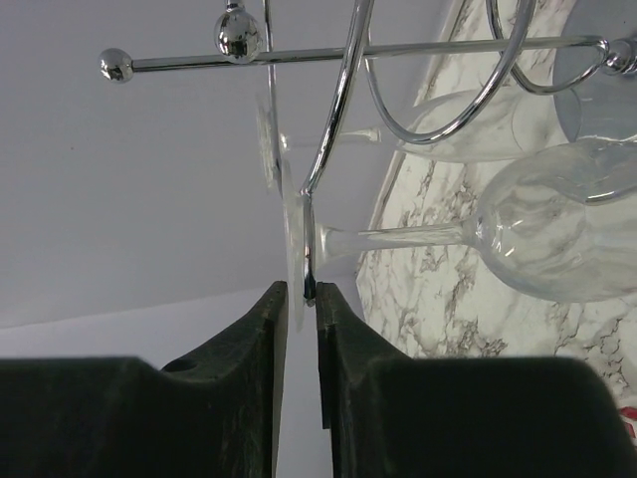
Operator: The surface at (397, 200) is it farther from camera than the surface at (326, 36)? (Y/N)
Robot: Y
Operator: Measured from the camera, is the surface at (171, 254) farther than the surface at (244, 289)? (Y/N)
Robot: N
Operator: Pick the nearer of the surface at (421, 203) and the surface at (307, 396).
Robot: the surface at (421, 203)
Operator: Estimate the true distance between the surface at (421, 203) and the surface at (171, 254).
Robot: about 20.8 inches
Operator: how far is the surface at (176, 405) from the surface at (307, 396) in real life
Robot: about 37.9 inches
